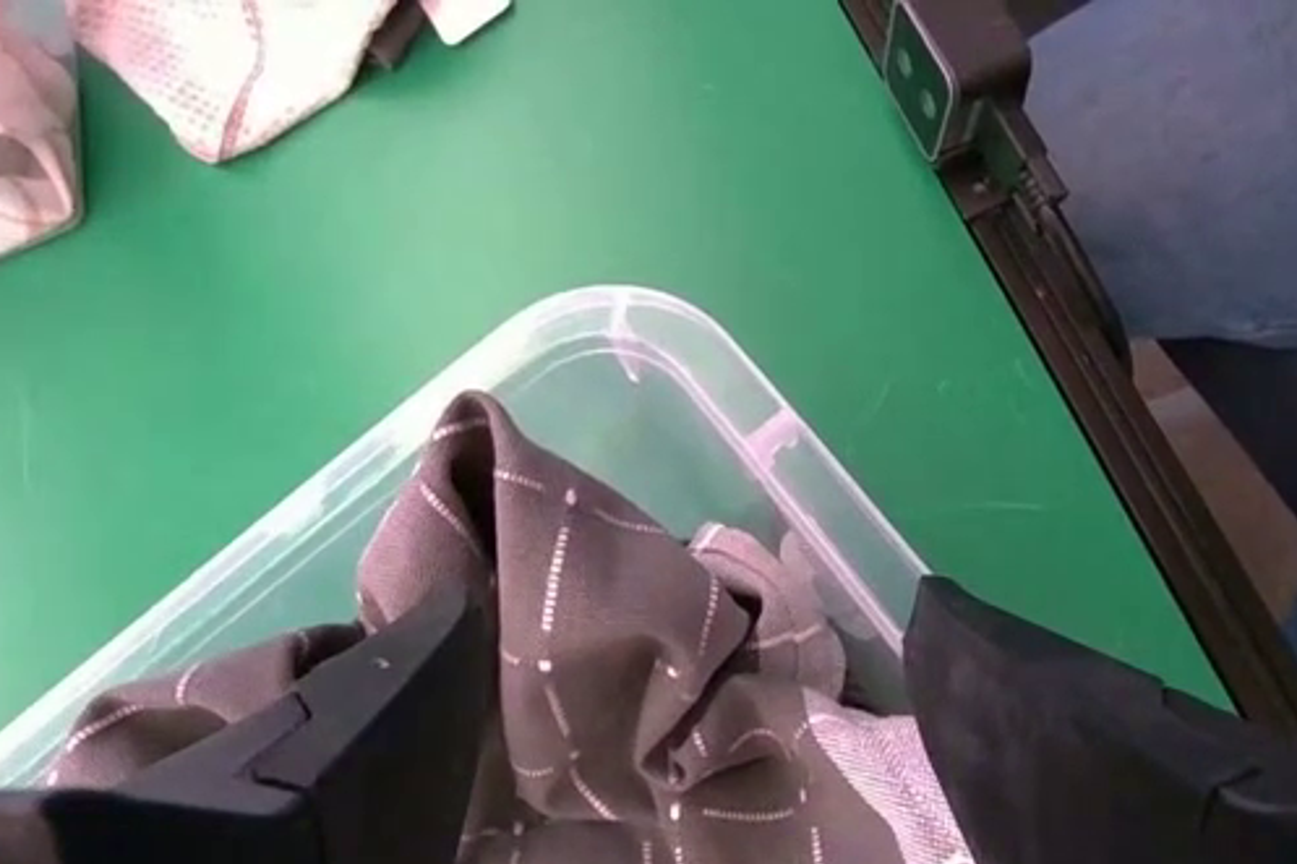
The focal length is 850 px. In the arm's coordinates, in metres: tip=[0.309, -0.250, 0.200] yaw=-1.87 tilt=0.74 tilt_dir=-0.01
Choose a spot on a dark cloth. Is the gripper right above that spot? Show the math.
Dark cloth: pixel (635, 682)
Going straight down, the gripper lands at: (750, 684)
Error right in the picture ≈ -0.022 m
Error up in the picture ≈ 0.000 m
Picture right, in the arm's axes = (cos(yaw), sin(yaw)) = (cos(-1.87), sin(-1.87)) = (-0.295, -0.956)
Picture up, in the arm's axes = (-sin(yaw), cos(yaw)) = (0.956, -0.295)
Move = error right × picture right + error up × picture up = -0.022 × (-0.295, -0.956) + 0.000 × (0.956, -0.295) = (0.006, 0.021) m
Target = tip + move = (0.309, -0.250) + (0.006, 0.021) = (0.315, -0.229) m
Length of the move = √(0.006² + 0.021²) = 0.022 m
Lined up (within 0.02 m)? 0.022 ≥ 0.02, so no
